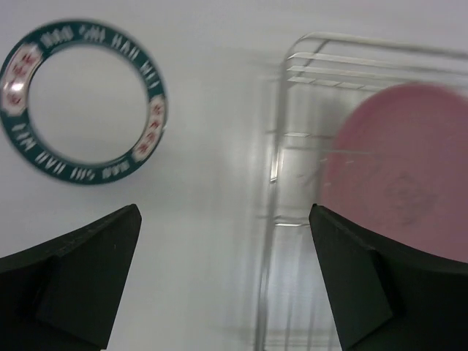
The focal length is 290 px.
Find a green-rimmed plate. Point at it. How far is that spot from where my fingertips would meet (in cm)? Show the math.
Where the fingertips would meet: at (223, 211), depth ≈ 14.9 cm
Green-rimmed plate: at (82, 102), depth ≈ 32.4 cm
Forward = object depth − fingertip depth = 32.4 − 14.9 = 17.5 cm
Right of the fingertips ≈ -16.9 cm
Down from the fingertips ≈ -10.2 cm
Total distance = √(forward² + right² + down²) = √(17.5² + (-16.9)² + (-10.2)²) = 26.4 cm
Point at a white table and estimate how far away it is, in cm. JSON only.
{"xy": [212, 110], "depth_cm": 34.2}
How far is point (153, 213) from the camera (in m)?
0.348
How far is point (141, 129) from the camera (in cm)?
33.4
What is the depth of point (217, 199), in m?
0.354
